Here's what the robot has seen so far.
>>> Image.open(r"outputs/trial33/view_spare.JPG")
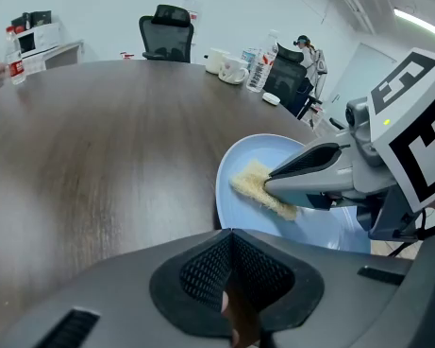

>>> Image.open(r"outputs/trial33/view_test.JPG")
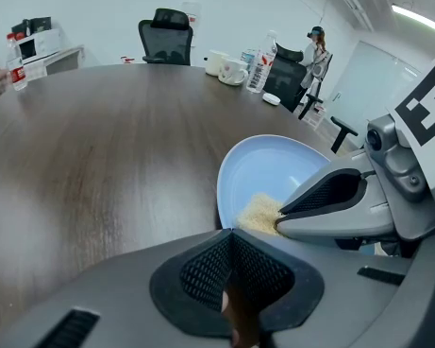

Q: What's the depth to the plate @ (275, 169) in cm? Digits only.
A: 22.5
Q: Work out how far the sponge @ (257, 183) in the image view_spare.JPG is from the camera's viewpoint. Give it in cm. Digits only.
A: 16.9
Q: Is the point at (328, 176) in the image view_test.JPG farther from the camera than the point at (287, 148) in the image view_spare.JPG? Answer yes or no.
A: no
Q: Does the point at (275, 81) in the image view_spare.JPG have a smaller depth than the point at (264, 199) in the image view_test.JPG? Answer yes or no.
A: no
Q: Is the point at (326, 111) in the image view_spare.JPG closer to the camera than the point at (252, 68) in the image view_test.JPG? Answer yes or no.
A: no
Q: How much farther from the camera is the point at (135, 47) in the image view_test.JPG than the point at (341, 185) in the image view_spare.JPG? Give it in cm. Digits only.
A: 144.3
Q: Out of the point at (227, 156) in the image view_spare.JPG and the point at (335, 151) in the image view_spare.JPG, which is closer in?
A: point at (335, 151) in the image view_spare.JPG
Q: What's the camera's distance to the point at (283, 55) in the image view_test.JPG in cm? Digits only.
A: 123.3
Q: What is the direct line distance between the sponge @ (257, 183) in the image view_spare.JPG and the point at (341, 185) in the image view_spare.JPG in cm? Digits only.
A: 9.5
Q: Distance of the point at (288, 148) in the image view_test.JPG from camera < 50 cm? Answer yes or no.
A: yes
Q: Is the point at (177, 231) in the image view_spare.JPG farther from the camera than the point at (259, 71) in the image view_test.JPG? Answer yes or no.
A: no
